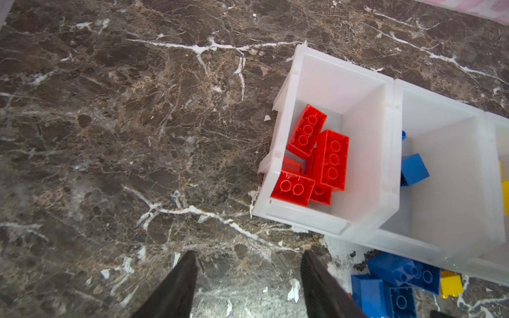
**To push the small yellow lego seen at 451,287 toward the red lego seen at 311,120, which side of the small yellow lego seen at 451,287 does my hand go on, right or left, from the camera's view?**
Right.

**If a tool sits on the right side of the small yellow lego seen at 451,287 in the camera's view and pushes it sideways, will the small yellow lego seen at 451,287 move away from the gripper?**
No.

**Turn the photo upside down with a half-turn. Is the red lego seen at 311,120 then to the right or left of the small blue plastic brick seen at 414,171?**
Right.

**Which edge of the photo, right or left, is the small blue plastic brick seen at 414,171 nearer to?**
Right.

